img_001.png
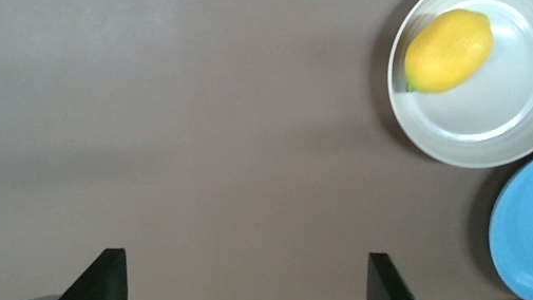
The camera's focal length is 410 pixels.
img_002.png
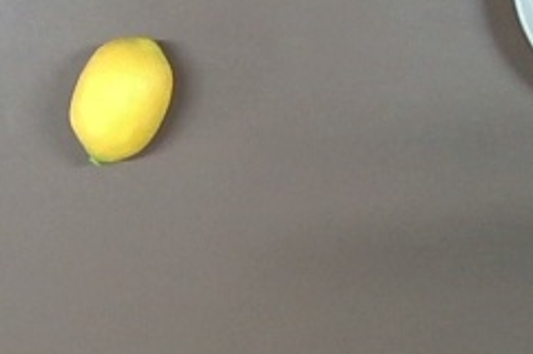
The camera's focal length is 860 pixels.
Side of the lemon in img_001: right.
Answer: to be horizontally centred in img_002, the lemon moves right.
